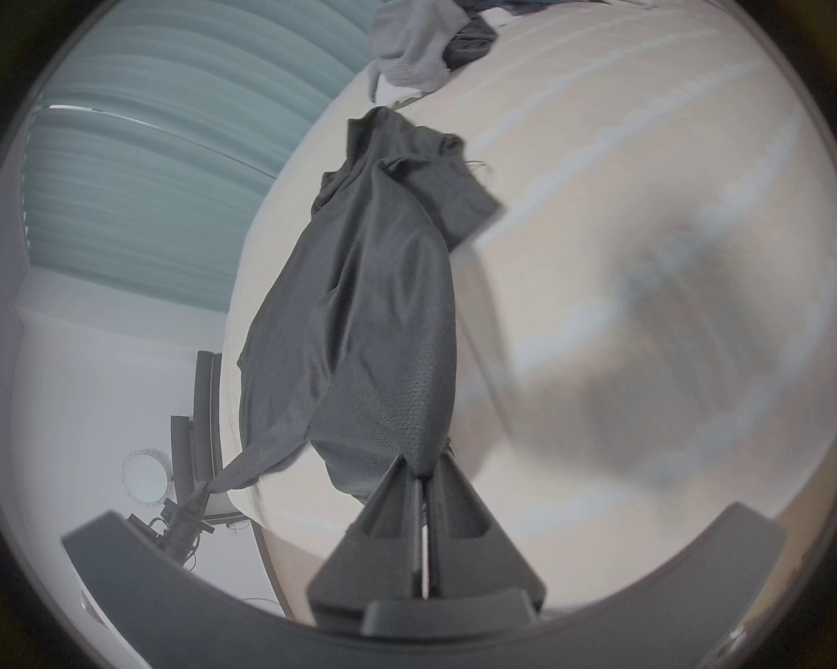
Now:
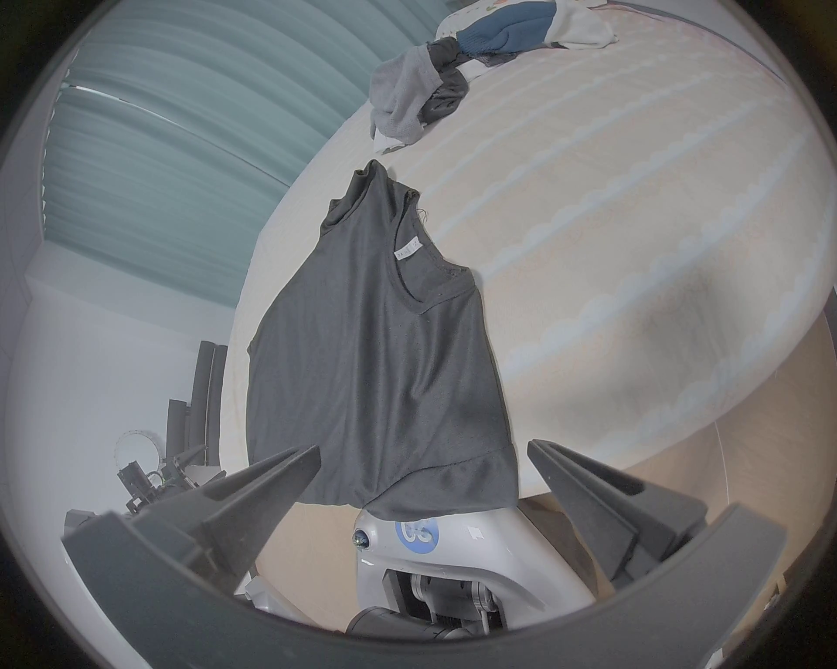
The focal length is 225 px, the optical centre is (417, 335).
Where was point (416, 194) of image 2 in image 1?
[459, 141]
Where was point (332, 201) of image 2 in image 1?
[326, 175]
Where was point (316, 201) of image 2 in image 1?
[305, 184]
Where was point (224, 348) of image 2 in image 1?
[219, 355]
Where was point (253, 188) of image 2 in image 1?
[237, 184]
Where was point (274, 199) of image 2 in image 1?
[260, 193]
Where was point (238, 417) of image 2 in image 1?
[235, 446]
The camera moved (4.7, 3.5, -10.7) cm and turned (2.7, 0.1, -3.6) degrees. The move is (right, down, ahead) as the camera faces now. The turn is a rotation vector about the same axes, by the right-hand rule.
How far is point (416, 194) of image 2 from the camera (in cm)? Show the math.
Same point in image 1: (459, 141)
Lens distortion: too large to triangulate
Estimated depth: about 26.3 cm
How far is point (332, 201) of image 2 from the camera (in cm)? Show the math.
Same point in image 1: (326, 175)
Lens distortion: too large to triangulate
Estimated depth: about 38.8 cm
